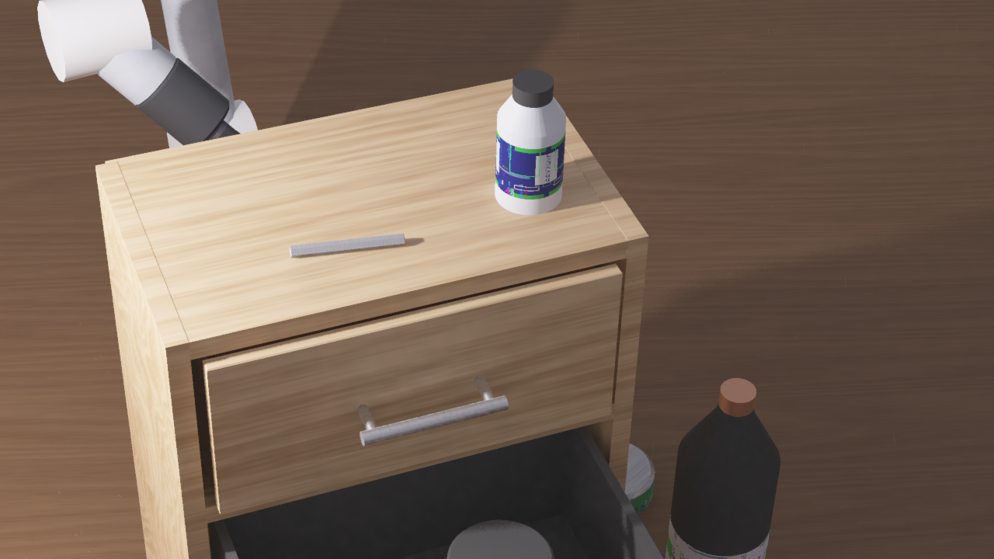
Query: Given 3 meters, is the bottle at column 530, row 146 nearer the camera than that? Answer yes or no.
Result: yes
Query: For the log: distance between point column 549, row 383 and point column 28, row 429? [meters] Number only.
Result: 0.74
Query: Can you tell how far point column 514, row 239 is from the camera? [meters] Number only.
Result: 1.51
